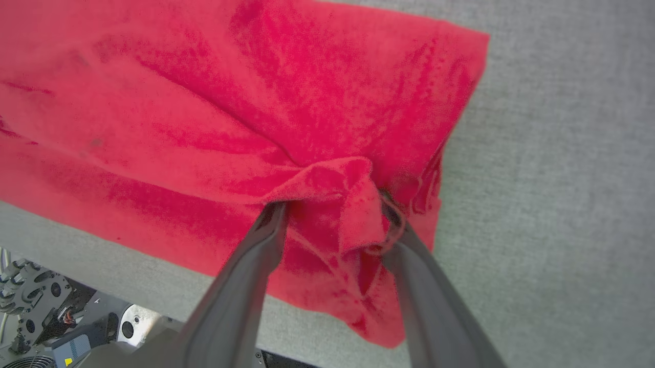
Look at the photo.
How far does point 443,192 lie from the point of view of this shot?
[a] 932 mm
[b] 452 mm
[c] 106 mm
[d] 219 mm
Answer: c
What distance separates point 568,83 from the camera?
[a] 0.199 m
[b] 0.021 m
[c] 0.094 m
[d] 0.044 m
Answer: c
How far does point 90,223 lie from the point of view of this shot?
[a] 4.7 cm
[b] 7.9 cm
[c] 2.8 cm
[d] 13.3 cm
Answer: d
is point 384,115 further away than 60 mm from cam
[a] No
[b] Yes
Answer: b
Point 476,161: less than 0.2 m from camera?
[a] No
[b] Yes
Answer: b
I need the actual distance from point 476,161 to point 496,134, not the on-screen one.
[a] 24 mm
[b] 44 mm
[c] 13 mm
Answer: c
